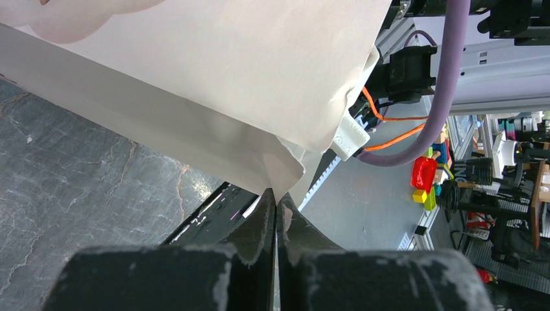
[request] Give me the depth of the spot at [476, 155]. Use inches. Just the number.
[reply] 47.4
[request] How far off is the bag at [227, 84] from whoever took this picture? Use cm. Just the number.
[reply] 10.8
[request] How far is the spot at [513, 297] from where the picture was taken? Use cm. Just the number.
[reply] 291.5
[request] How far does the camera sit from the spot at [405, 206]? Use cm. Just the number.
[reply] 72.2
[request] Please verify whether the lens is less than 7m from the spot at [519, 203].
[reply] Yes
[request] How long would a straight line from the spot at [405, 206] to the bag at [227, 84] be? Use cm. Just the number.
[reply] 72.2
